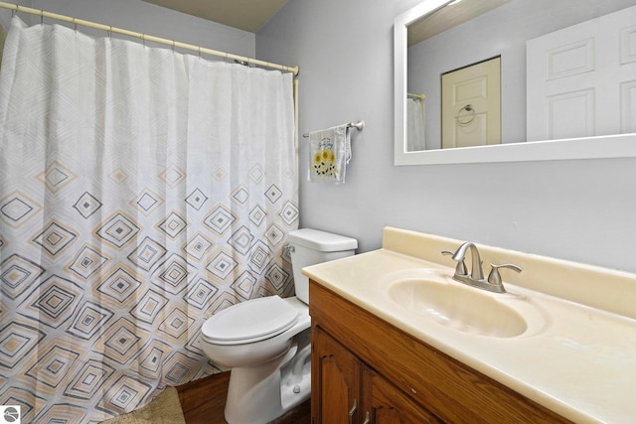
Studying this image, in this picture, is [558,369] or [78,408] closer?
[558,369]

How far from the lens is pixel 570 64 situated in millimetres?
762

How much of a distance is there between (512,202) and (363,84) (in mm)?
884

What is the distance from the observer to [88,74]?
1353mm

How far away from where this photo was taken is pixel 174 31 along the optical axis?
217 centimetres

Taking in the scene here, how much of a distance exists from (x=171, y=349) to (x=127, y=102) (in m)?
1.34

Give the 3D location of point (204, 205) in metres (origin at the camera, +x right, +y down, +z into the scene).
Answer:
(-0.66, -0.04, 1.63)

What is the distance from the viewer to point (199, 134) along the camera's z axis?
5.26 ft

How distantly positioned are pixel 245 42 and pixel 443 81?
2.05m

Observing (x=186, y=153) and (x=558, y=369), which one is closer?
(x=558, y=369)

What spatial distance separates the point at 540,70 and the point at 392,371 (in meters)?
0.93

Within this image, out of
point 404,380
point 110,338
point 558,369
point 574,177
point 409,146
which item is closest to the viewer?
point 558,369

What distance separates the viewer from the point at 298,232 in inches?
66.6

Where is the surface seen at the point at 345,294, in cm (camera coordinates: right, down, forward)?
(8, 24, 81)

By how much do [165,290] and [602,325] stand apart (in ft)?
5.76

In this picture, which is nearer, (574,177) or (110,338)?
(574,177)

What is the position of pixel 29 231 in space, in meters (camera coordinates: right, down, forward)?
(-1.28, 0.09, 1.25)

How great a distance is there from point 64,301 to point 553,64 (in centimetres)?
211

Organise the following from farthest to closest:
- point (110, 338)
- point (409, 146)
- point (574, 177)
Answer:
1. point (110, 338)
2. point (409, 146)
3. point (574, 177)

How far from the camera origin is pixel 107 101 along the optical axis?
138 cm

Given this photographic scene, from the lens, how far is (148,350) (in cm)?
151

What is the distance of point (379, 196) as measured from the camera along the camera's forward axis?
135 cm

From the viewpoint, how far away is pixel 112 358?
1.45m
